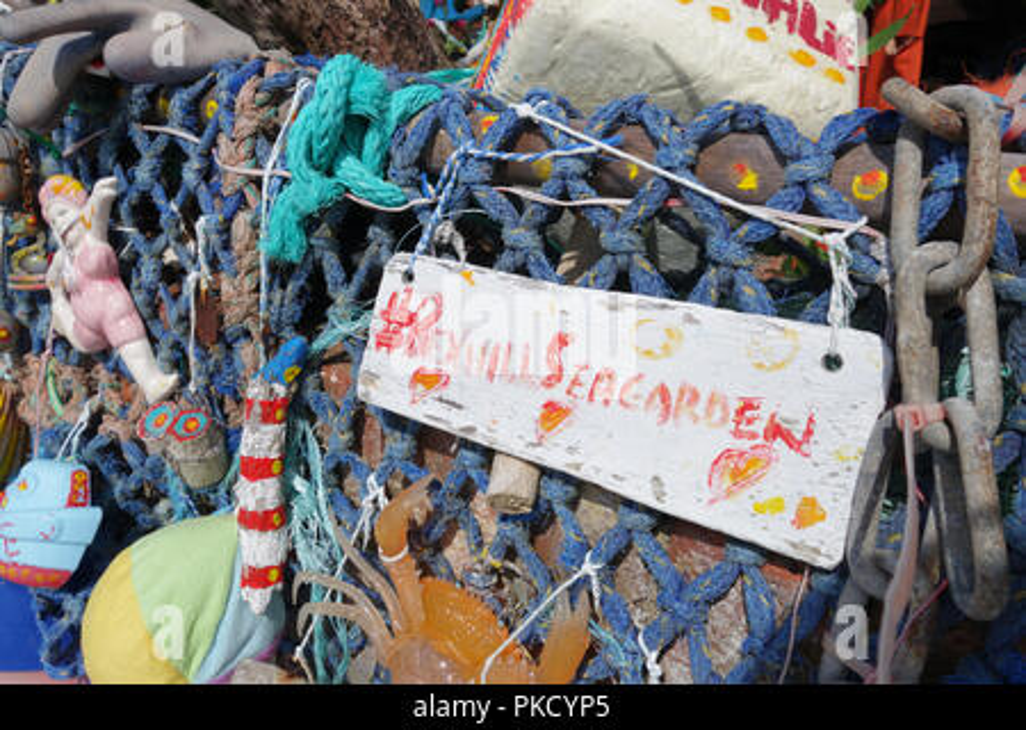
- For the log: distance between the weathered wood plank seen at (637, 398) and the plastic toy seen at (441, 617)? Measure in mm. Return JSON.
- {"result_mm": 200}
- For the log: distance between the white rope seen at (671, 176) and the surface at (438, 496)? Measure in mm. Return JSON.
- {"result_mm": 260}
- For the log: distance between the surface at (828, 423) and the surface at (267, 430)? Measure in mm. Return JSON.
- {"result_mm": 366}
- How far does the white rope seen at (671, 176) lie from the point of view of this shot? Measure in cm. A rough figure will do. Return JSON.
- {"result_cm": 45}
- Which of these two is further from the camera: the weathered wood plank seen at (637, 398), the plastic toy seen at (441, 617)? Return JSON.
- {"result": "plastic toy"}
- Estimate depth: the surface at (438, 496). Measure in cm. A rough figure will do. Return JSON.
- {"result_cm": 56}
